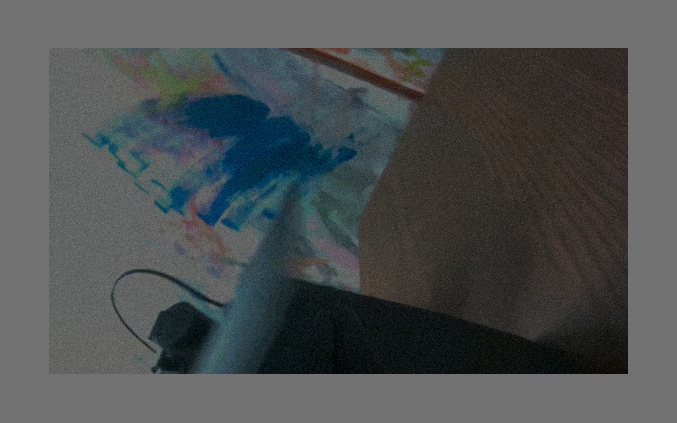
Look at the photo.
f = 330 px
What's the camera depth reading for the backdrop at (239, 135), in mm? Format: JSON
{"answer_mm": 924}

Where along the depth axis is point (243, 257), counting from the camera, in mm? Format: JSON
{"answer_mm": 1225}

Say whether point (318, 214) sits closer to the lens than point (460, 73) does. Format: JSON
{"answer": false}

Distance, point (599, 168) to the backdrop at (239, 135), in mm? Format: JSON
{"answer_mm": 840}

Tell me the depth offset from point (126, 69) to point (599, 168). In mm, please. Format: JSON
{"answer_mm": -550}

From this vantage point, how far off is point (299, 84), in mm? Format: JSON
{"answer_mm": 828}

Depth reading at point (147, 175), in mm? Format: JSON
{"answer_mm": 1020}

